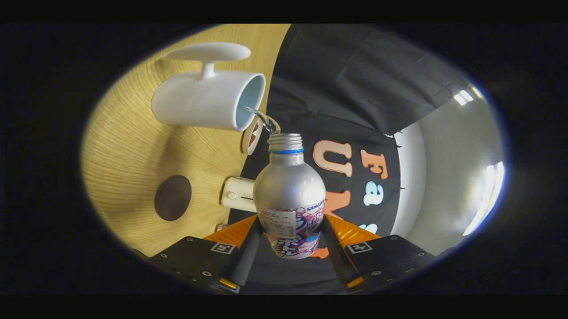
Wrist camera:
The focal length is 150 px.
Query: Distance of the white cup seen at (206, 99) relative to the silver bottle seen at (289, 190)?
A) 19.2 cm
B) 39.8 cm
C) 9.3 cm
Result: C
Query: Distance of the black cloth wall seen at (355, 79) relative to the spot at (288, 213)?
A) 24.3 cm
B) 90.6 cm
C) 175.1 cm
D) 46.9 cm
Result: B
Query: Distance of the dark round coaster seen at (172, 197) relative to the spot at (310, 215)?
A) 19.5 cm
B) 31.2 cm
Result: A
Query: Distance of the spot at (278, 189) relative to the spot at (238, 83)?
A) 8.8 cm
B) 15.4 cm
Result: A
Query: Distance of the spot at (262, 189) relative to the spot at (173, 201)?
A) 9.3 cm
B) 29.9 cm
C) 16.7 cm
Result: C
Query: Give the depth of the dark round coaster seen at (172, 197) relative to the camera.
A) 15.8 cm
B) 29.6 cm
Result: A
